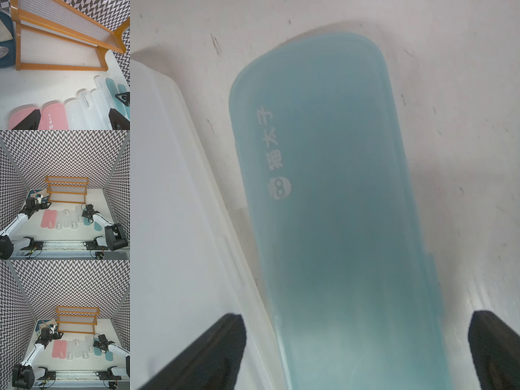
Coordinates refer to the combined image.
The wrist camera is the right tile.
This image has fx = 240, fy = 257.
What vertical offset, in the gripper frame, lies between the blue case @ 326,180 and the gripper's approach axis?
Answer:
Up by 1.5 inches
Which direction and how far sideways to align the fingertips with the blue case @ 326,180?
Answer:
Left by 0.3 inches
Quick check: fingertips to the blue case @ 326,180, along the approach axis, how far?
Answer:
1.4 inches
